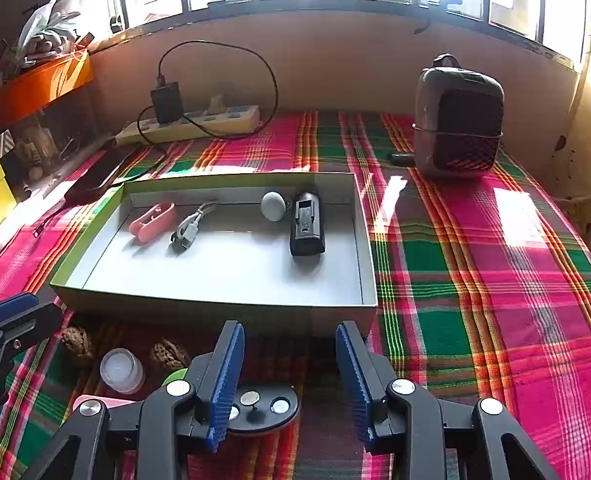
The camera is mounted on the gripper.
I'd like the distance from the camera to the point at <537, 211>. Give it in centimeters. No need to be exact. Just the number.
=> 29
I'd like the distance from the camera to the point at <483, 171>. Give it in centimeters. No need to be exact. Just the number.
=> 31
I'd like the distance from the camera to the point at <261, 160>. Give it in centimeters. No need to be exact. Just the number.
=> 37
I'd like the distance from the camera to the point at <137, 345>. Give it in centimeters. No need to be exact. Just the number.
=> 18
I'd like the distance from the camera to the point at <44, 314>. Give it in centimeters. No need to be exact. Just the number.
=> 12
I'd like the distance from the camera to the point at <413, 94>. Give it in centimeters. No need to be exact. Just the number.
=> 49
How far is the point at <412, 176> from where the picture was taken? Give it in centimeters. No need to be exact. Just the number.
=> 34
